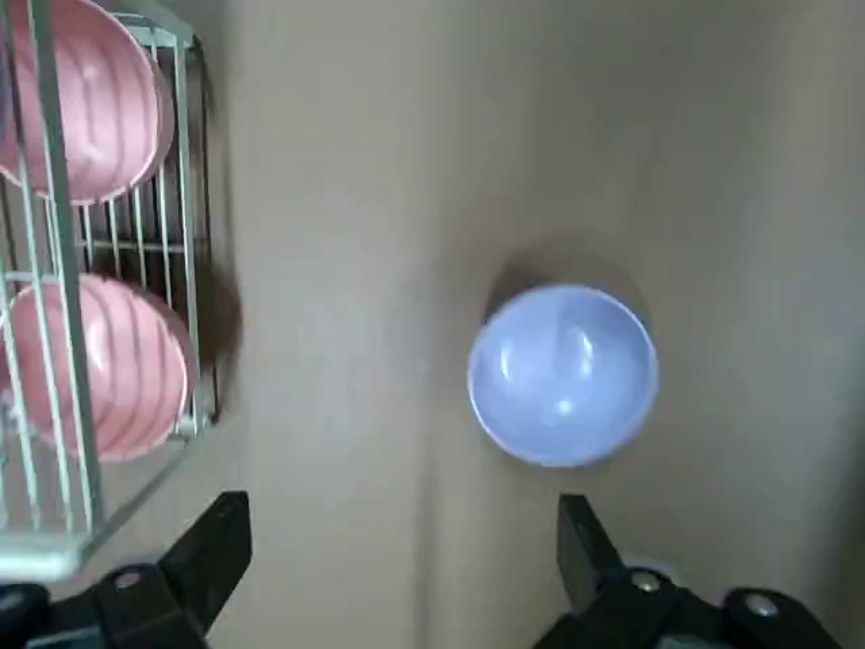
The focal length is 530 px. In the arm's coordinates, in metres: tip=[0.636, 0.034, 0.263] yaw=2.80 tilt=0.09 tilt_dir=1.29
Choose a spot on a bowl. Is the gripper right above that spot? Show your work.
Bowl: pixel (562, 361)
Going straight down, the gripper lands at: (428, 320)
Offset right in the picture ≈ 0.108 m
Offset up in the picture ≈ -0.031 m
Picture right, in the arm's axes = (cos(yaw), sin(yaw)) = (cos(2.80), sin(2.80)) = (-0.942, 0.335)
Picture up, in the arm's axes = (-sin(yaw), cos(yaw)) = (-0.335, -0.942)
Move = offset right × picture right + offset up × picture up = 0.108 × (-0.942, 0.335) + (-0.031) × (-0.335, -0.942) = (-0.091, 0.065) m
Target = tip + move = (0.636, 0.034) + (-0.091, 0.065) = (0.545, 0.099) m
Length of the move = √((-0.091)² + 0.065²) = 0.112 m
Lined up (within 0.02 m)? 0.112 ≥ 0.02, so no
